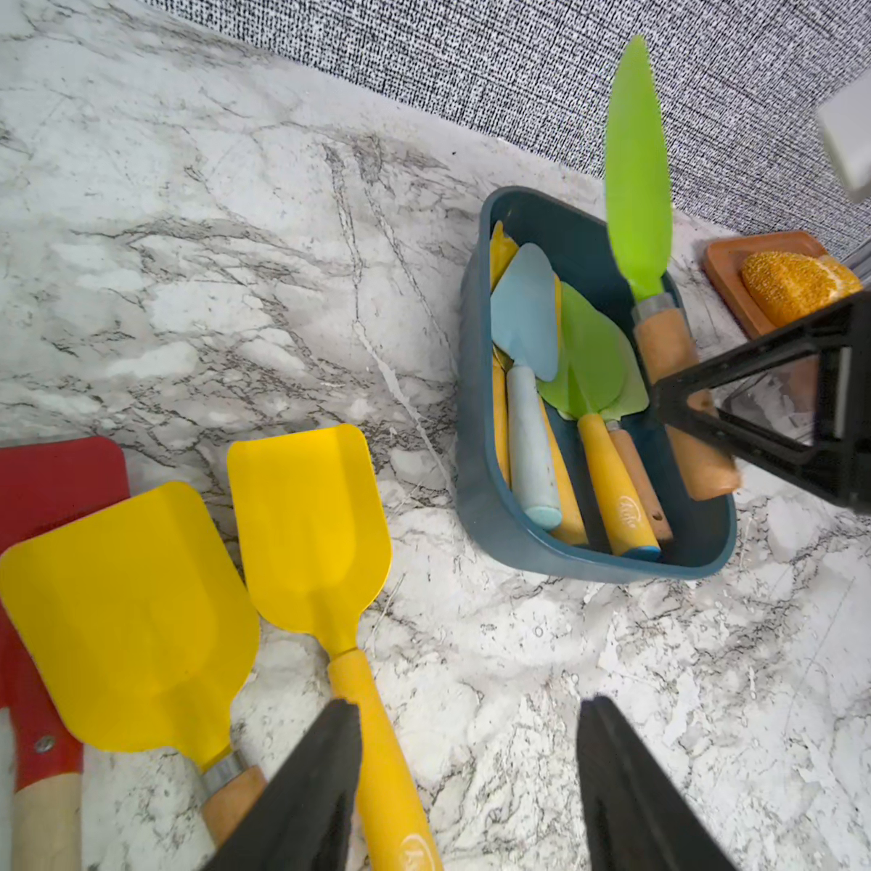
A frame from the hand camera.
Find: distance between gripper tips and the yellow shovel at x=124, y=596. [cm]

15.3

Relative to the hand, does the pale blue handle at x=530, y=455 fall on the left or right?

right

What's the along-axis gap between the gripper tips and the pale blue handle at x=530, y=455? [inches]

6.5

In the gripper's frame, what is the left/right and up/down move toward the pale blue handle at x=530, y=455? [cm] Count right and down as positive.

[3.7, 3.4]

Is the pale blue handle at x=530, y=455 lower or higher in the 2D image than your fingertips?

higher

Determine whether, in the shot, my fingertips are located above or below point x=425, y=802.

above

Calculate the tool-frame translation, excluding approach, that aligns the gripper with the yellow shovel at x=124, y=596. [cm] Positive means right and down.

[-12.6, 4.2]

